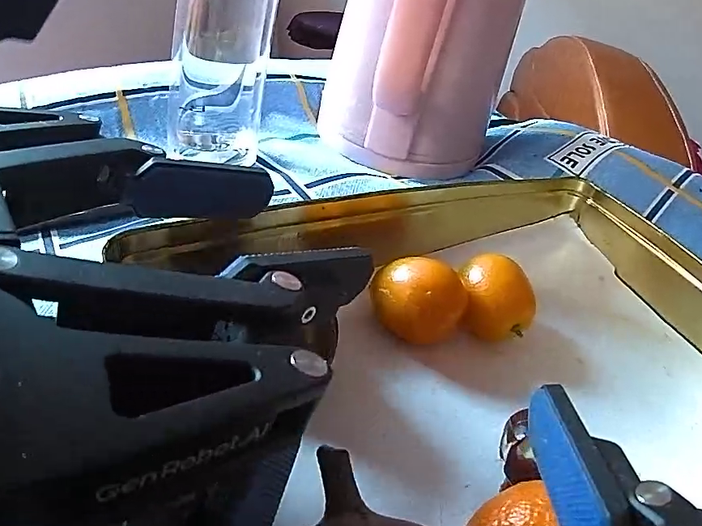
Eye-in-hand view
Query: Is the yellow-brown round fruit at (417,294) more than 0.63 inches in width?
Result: Yep
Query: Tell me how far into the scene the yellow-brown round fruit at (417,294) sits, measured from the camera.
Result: About 19.8 centimetres from the camera.
